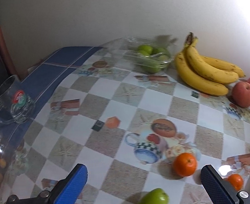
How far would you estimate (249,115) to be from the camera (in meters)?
0.25

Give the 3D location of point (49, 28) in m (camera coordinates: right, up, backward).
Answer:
(-0.395, 0.394, -0.558)

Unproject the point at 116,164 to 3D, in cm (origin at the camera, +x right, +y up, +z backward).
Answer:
(-1.8, -10.6, -21.8)

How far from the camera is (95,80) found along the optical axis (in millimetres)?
368

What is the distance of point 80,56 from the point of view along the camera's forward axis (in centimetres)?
49.5

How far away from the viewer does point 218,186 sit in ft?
0.20

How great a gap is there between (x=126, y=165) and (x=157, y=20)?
42.4cm

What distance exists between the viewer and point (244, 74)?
28.2 cm

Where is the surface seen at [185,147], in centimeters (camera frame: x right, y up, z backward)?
(11.1, -8.1, -22.5)

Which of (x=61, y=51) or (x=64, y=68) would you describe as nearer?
(x=64, y=68)

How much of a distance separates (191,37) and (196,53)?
50 millimetres

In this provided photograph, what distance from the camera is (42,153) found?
9.50 inches

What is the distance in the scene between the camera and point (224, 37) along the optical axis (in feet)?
1.01

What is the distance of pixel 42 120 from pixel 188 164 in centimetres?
33.8

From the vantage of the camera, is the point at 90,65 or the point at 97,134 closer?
the point at 97,134

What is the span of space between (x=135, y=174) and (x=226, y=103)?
28.4cm

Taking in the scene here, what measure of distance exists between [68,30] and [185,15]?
1.588ft

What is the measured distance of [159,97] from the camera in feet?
1.01

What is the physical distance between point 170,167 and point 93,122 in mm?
177

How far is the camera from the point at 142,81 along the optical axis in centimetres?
35.1

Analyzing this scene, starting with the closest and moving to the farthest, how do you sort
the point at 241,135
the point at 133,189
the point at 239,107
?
the point at 133,189 → the point at 241,135 → the point at 239,107

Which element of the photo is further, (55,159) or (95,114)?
(95,114)

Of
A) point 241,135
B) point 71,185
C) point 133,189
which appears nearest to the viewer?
point 71,185
